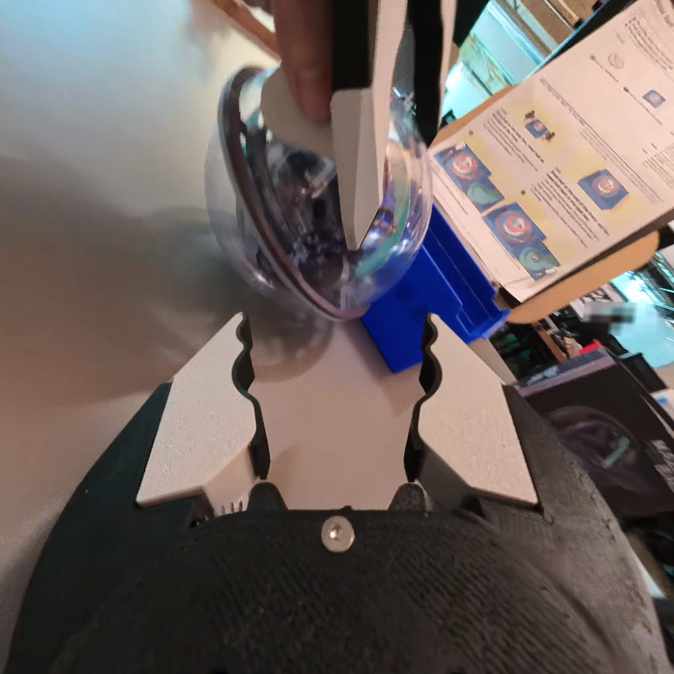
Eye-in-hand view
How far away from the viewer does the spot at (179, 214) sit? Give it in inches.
8.7 in
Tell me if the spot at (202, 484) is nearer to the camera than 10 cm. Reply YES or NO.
YES
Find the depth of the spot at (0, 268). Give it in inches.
5.2 in
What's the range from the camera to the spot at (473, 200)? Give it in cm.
44.4 cm
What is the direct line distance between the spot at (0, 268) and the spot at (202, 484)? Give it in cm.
16.1 cm
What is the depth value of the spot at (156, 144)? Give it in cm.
24.4 cm
